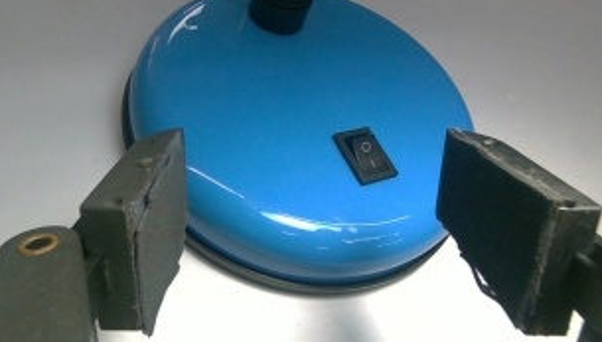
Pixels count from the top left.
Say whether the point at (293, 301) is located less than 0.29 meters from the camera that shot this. Yes.
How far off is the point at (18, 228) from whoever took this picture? 0.125 meters.
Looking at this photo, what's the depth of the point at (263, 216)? 0.127 meters.
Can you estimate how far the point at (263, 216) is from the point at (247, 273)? 0.021 meters.
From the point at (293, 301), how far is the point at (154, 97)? 0.080 meters.
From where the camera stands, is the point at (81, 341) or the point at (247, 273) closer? The point at (81, 341).
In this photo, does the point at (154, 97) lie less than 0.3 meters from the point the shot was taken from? Yes.
